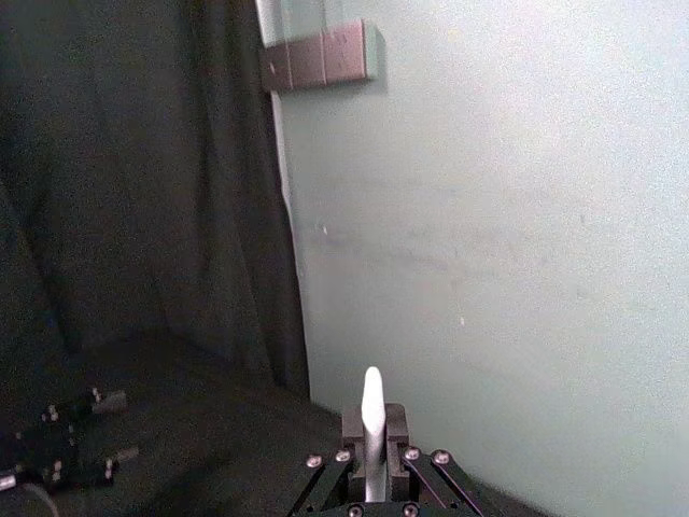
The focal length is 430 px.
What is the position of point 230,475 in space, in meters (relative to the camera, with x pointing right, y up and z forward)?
(-0.139, -0.266, 0.518)

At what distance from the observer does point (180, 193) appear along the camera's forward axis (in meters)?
0.87

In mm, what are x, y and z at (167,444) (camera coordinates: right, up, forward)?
(-241, -252, 573)

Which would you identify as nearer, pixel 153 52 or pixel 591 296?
pixel 591 296

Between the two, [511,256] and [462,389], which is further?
[462,389]

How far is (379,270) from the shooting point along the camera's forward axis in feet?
2.87

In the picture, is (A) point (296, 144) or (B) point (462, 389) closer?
(B) point (462, 389)

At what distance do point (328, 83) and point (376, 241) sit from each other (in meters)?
0.31

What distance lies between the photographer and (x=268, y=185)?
92.7 cm

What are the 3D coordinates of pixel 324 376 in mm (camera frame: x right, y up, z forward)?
(-50, -298, 1077)

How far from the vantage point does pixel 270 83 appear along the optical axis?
33.81 inches

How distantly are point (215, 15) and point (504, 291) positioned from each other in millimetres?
748

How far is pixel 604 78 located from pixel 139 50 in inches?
29.83

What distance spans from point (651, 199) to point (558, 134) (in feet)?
0.49

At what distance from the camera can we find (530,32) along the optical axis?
23.14 inches

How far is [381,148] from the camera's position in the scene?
2.589ft

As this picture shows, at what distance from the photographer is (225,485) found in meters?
0.50

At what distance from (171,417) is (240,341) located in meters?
0.40

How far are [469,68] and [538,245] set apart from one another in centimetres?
29.5

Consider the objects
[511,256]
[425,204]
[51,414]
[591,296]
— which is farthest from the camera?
[425,204]

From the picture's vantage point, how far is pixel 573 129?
1.939ft

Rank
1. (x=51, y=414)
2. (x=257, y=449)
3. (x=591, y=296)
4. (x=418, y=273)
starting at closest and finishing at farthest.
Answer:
1. (x=51, y=414)
2. (x=257, y=449)
3. (x=591, y=296)
4. (x=418, y=273)

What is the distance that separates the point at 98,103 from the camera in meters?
0.75
